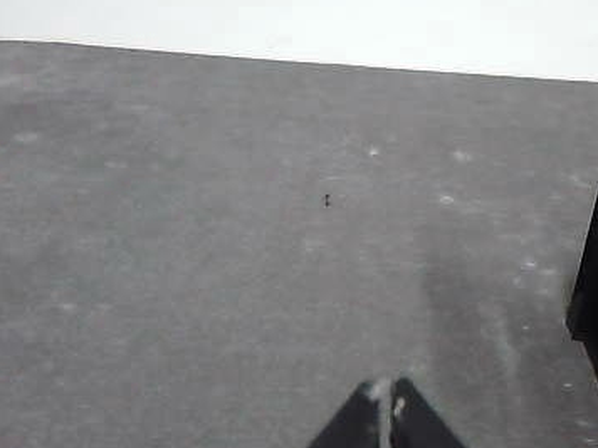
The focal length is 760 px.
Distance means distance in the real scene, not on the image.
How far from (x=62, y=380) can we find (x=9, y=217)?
156mm

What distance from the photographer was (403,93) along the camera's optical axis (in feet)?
2.191

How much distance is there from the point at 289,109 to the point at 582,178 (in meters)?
0.238

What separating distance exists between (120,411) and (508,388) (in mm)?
163

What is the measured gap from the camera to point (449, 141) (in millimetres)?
573

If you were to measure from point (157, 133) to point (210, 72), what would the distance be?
145mm

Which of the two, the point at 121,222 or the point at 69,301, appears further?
the point at 121,222

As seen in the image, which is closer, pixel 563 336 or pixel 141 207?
pixel 563 336

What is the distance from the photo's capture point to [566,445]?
298 mm

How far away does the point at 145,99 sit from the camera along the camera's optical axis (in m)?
0.632

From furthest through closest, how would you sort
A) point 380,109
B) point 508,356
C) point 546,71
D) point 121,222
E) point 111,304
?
point 546,71 > point 380,109 > point 121,222 > point 111,304 > point 508,356

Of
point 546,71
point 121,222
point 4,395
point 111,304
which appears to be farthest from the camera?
point 546,71

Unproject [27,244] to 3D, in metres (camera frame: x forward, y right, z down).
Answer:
(0.431, -0.144, 0.011)

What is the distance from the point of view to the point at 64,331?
364mm

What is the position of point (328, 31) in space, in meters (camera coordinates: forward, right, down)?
(0.712, 0.028, -0.180)

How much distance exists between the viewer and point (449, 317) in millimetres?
373

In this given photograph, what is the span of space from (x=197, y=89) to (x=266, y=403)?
391 mm

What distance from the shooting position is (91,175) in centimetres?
51.0

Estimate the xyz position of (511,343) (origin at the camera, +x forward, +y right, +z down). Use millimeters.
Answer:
(357, 101, 57)

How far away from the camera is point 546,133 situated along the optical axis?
1.942 feet

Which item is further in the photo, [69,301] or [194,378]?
[69,301]

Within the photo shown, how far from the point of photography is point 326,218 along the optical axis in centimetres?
46.2

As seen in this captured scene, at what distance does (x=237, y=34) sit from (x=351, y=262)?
375 mm
